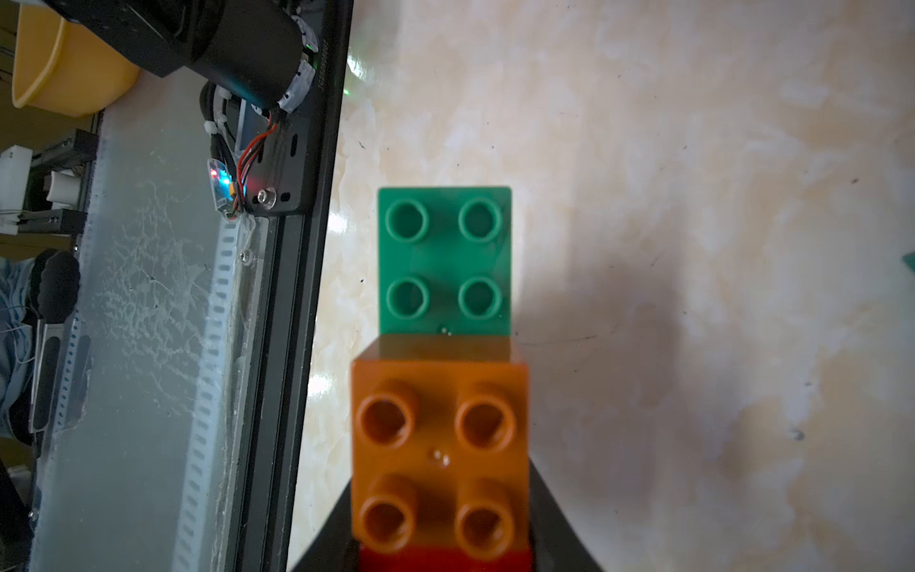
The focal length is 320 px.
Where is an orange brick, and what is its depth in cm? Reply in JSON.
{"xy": [440, 390], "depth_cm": 5.8}
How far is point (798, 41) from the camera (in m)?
0.11
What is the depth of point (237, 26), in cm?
18.4
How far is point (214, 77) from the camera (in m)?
0.20
